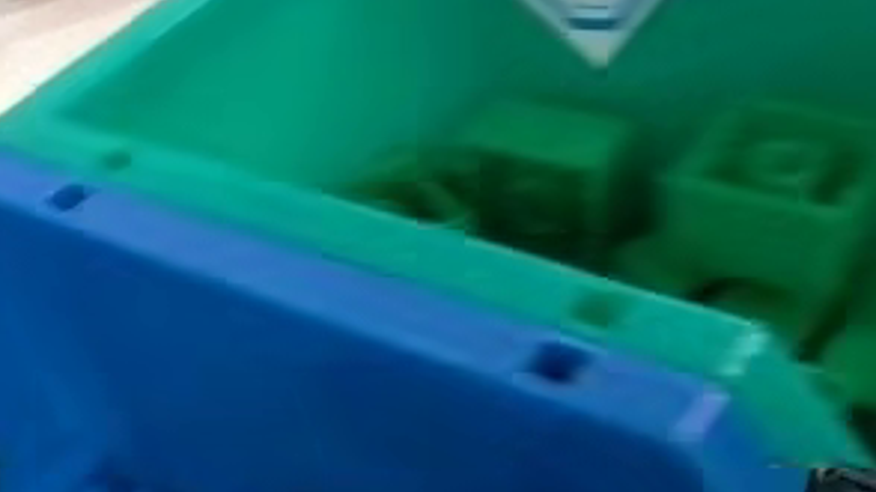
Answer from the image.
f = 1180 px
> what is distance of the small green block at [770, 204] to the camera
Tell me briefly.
Roughly 21.1 centimetres.
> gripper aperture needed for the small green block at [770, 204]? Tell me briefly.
Approximately 3.7 centimetres.
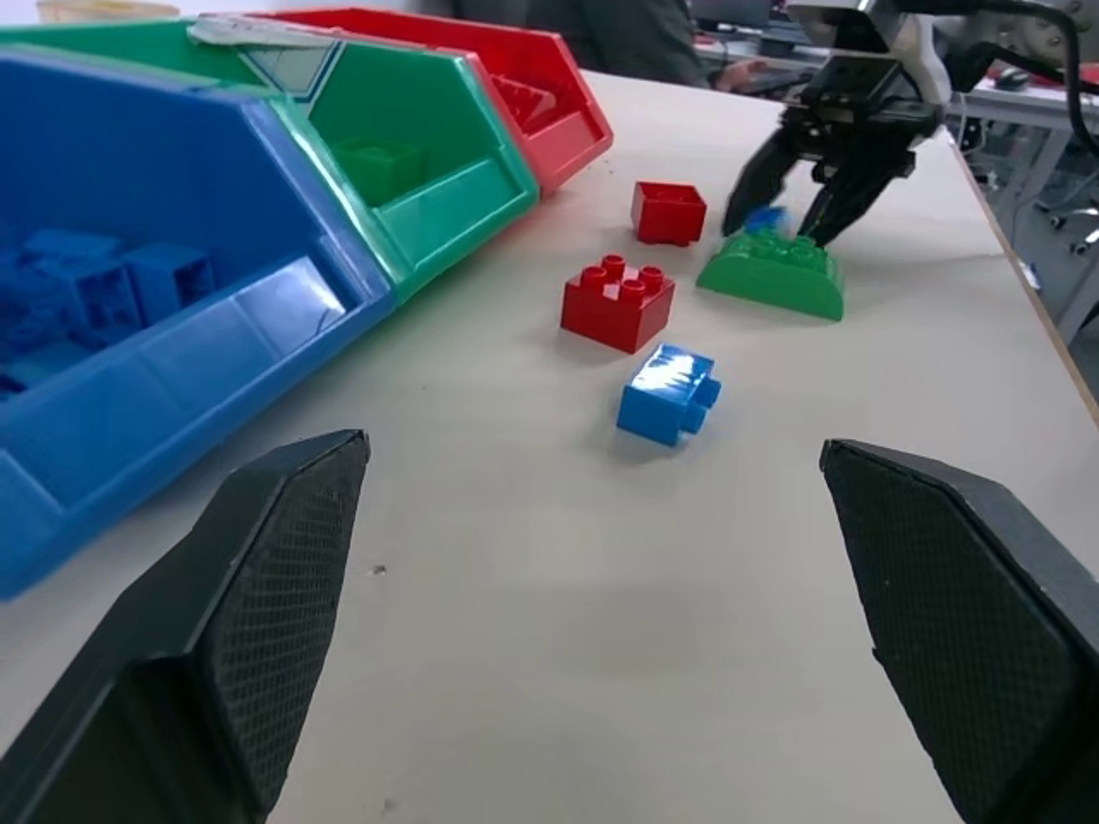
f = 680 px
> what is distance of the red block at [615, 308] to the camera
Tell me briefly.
Roughly 24.0 centimetres.
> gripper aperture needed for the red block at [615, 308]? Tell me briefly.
Approximately 2.6 centimetres.
